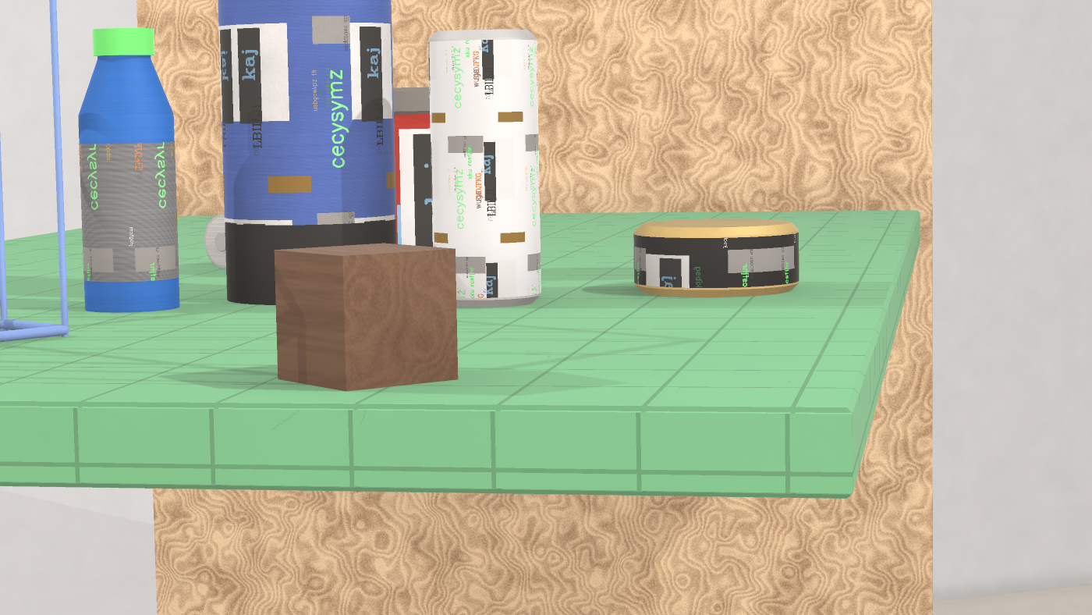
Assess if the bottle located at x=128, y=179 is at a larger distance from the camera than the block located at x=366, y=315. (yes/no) yes
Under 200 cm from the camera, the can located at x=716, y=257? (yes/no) yes
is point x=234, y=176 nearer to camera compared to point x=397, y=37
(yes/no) yes
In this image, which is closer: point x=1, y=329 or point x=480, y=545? point x=1, y=329
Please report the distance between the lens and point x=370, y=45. ~114.3 cm
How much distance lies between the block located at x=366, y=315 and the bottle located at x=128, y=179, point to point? ~34.2 cm
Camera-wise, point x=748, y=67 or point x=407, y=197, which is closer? point x=407, y=197
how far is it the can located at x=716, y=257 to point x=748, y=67 ~82.9 cm
